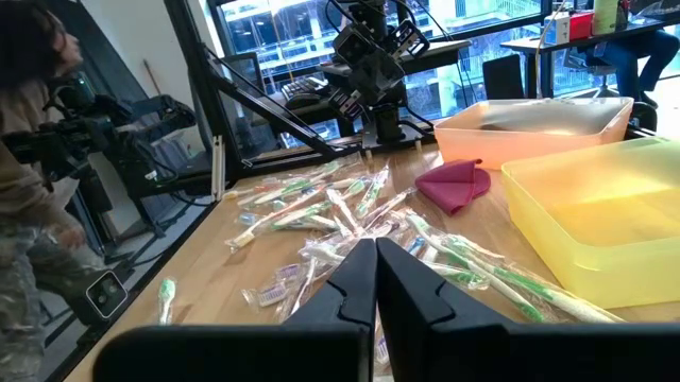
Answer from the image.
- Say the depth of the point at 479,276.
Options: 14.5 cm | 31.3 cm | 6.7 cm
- 31.3 cm
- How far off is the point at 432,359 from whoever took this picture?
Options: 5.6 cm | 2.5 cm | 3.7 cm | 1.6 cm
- 5.6 cm
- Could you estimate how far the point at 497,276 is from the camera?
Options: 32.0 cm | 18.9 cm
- 32.0 cm
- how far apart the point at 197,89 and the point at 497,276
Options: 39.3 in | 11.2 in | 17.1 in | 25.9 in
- 25.9 in
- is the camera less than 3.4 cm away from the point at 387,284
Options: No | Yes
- No
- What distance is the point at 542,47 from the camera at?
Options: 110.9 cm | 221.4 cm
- 221.4 cm
